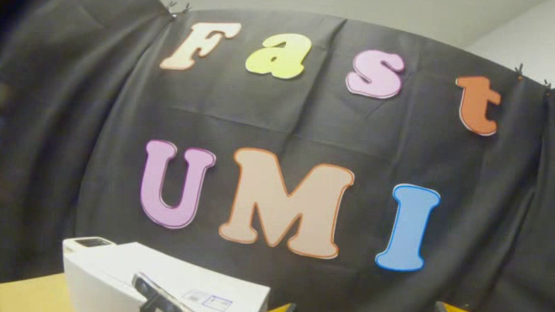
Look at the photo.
Measured in 3D, the distance from the point at (500, 196) to the point at (525, 83) is 56.0 cm.
The point at (481, 269) has a depth from the camera of 60.5 cm.
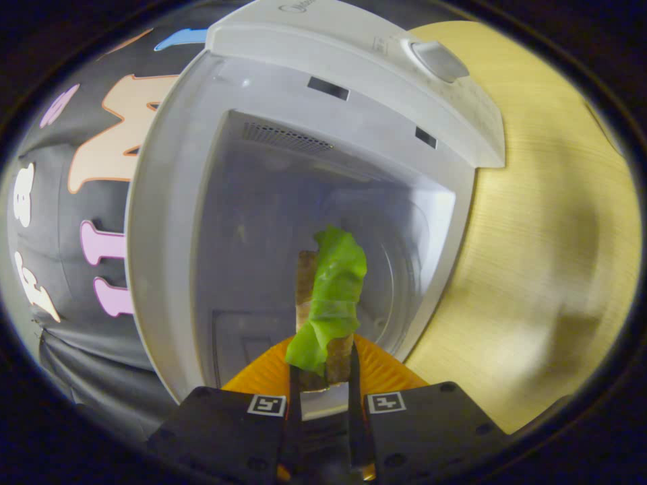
Measured in 3D, the distance from the point at (180, 186) to the point at (296, 119) is 6.5 cm.
The point at (153, 168) has a depth from the camera of 6.7 cm.
